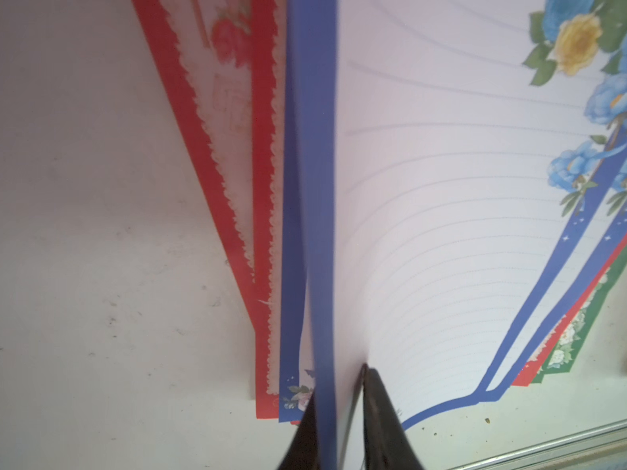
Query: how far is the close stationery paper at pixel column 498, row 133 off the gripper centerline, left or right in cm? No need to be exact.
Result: right 6 cm
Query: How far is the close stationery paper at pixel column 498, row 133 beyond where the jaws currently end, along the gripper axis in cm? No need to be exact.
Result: 5 cm
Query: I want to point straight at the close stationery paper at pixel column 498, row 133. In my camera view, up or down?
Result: up
